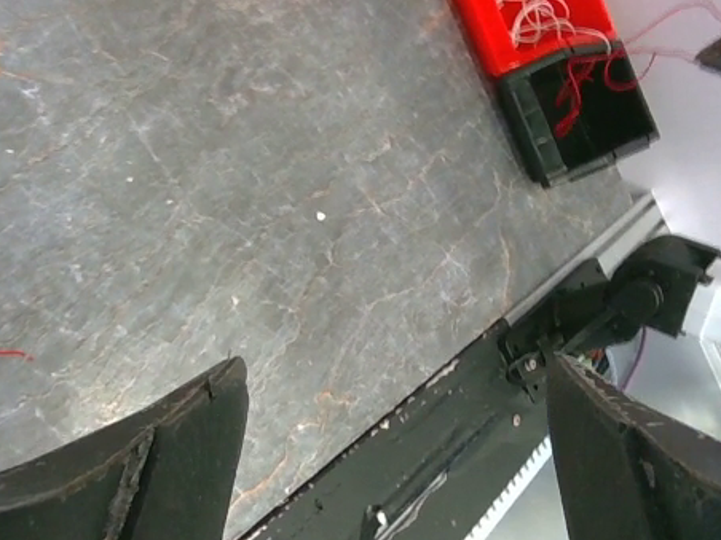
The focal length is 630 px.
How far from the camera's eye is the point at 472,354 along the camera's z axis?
52.2 cm

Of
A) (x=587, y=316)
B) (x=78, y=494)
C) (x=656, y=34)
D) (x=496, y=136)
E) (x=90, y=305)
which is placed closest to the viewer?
(x=78, y=494)

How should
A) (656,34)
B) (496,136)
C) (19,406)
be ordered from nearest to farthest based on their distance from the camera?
(19,406), (496,136), (656,34)

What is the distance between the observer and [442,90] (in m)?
0.59

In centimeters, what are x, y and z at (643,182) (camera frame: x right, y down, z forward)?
(37.6, -11.7, 80.8)

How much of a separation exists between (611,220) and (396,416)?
41.7cm

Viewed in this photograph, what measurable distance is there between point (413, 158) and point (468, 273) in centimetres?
11.1

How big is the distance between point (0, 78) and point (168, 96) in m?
0.09

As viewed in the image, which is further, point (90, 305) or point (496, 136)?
point (496, 136)

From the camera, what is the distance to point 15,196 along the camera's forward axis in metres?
0.34

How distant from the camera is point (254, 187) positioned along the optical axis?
438mm

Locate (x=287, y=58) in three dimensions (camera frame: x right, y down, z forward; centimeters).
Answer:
(-5.5, -16.2, 48.7)

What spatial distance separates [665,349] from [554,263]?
21.6 centimetres

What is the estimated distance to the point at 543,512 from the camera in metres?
0.52

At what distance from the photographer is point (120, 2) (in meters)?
0.41

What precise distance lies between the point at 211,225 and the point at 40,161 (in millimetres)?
101

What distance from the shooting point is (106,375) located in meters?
0.35

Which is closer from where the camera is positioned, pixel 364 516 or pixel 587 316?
pixel 364 516

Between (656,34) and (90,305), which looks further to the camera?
(656,34)

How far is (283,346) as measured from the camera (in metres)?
0.42

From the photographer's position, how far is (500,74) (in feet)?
2.00

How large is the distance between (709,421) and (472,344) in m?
0.42

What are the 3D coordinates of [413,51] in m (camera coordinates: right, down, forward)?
(0.050, -0.201, 0.581)
